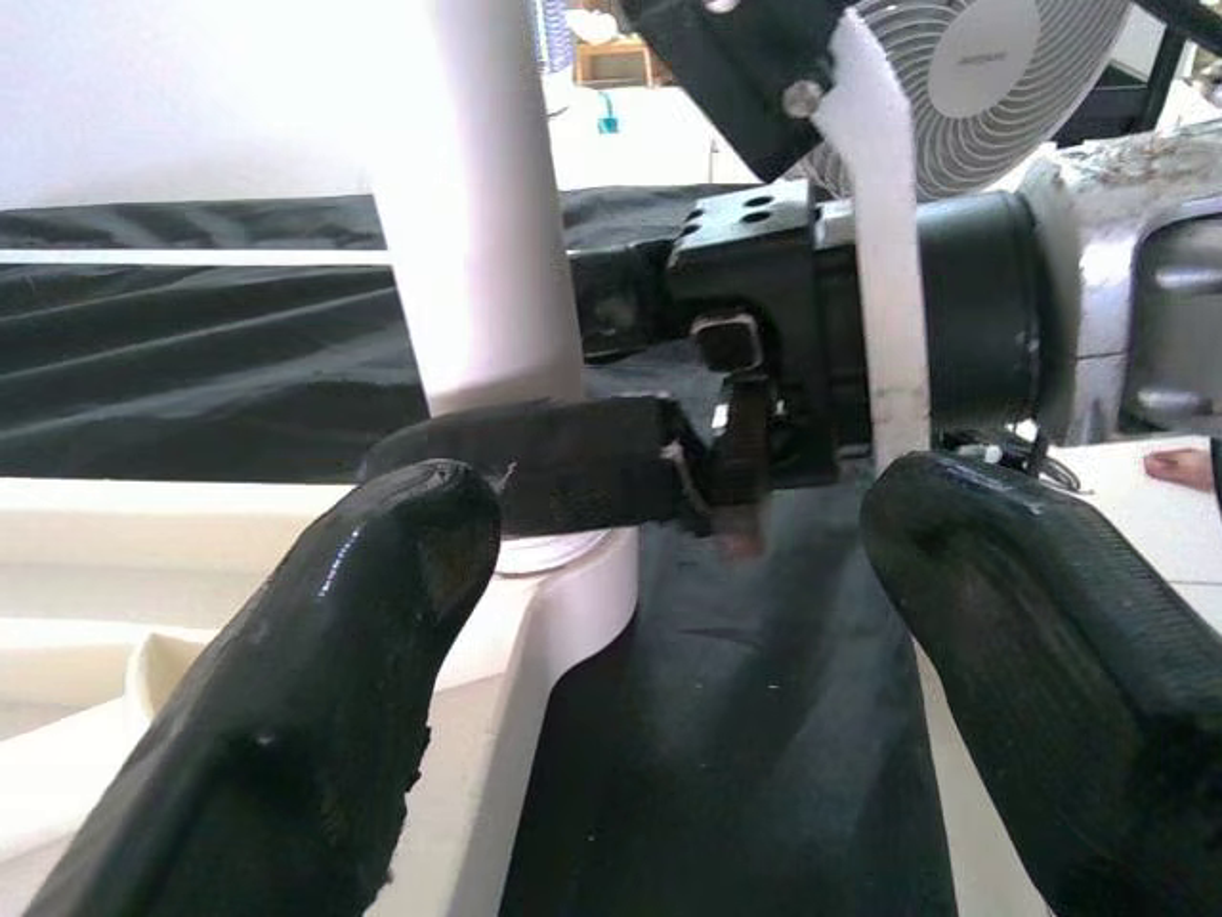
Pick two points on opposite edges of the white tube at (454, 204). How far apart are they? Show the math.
Actual span ~ 3.6 cm
Endpoints: (381, 216), (555, 189)
Span in pixels = sqrt((555 - 381)**2 + (216 - 189)**2) = 176 px
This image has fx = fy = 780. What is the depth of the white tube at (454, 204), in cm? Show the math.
Distance = focal length * actual span / span in pixels = 780 * 3.6 / 176 = 16.0 cm
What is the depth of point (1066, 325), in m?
0.132
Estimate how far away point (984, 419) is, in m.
0.146
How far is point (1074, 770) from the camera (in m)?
0.063
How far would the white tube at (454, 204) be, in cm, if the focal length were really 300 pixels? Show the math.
Distance = focal length * actual span / span in pixels = 300 * 3.6 / 176 = 6.1 cm
